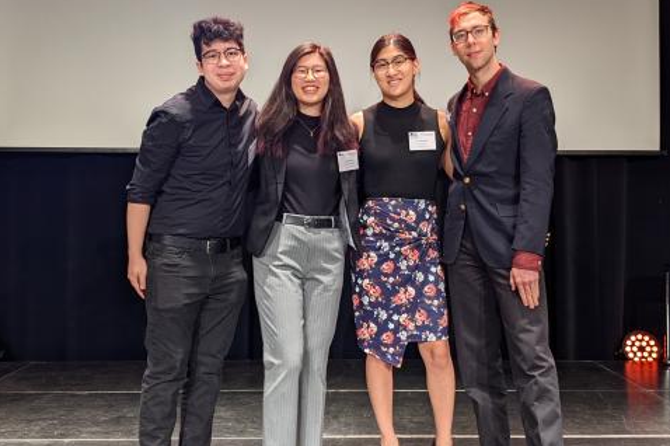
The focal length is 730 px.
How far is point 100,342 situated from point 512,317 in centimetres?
328

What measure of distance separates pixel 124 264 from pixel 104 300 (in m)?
0.26

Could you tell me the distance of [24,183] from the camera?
465 centimetres

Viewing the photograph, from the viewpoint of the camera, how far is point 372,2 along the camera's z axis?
437cm

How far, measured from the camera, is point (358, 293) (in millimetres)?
2308

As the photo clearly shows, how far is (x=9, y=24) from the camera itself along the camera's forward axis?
4.39m

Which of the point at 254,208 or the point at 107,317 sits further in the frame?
the point at 107,317

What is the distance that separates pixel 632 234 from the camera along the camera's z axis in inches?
185

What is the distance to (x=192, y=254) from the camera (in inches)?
85.5

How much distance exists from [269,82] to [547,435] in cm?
289

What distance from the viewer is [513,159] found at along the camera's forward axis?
215cm

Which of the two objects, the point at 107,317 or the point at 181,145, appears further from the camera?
the point at 107,317

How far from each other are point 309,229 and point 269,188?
17 centimetres

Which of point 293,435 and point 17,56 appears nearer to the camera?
point 293,435

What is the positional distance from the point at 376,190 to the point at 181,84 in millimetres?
2448

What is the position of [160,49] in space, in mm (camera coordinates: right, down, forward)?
(-1044, -1036, 4359)

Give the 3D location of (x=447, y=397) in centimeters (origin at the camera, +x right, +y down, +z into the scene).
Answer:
(36, 55, 233)

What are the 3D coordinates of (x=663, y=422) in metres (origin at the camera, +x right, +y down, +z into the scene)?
(1.41, 0.86, 3.18)

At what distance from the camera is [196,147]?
2.17 meters

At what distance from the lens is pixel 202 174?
7.17 ft

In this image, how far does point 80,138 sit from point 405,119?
272 cm
